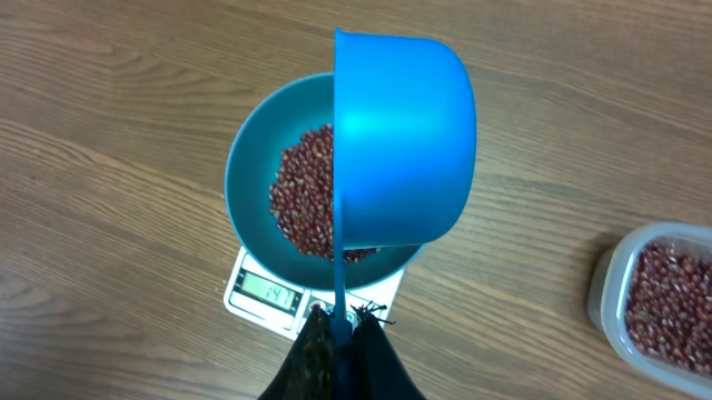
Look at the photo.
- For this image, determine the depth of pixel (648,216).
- I'd estimate 34.3cm.
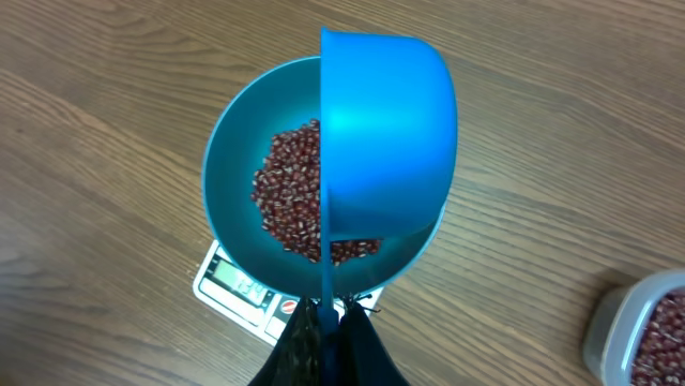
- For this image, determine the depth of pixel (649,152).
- I'd estimate 31.3cm.
